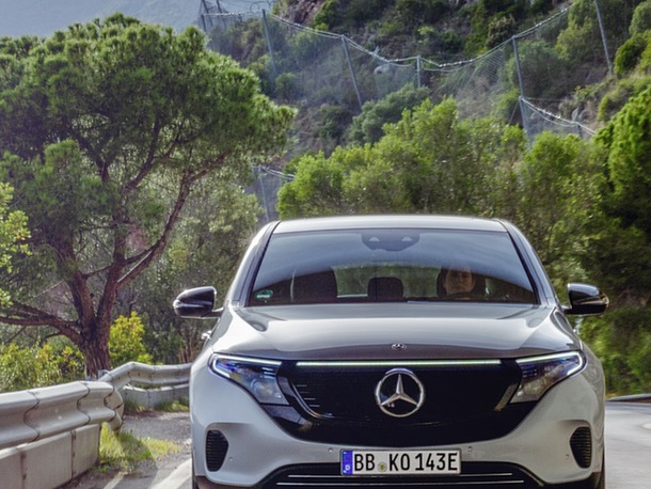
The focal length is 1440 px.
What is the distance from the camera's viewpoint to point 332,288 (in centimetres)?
763

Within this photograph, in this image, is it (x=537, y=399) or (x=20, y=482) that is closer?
(x=537, y=399)

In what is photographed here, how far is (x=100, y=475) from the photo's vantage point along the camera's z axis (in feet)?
36.4

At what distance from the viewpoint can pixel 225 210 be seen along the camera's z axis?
49152mm

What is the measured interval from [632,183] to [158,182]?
75.4ft

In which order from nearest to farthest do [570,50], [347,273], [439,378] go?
[439,378]
[347,273]
[570,50]

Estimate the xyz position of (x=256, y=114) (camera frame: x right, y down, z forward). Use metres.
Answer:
(-1.78, -3.34, 37.19)

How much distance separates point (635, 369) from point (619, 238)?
7.51m

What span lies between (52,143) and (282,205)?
28702 mm

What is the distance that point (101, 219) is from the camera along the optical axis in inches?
1378

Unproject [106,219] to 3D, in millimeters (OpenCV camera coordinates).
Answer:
(-5352, -613, 35010)

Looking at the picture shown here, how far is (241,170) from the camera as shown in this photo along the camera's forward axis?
38.5 m

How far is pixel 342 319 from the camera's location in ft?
22.5

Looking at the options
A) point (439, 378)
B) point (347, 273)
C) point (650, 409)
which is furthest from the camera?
point (650, 409)

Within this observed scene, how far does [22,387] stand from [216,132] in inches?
511

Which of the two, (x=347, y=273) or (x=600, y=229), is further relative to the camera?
(x=600, y=229)

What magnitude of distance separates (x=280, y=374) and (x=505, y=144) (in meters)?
50.3

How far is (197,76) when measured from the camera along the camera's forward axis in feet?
119

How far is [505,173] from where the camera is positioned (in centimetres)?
5440

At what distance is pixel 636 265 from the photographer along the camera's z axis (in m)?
52.6

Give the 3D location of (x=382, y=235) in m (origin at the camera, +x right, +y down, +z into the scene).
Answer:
(0.32, -0.05, 8.02)

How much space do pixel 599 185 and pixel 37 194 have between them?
2738 centimetres
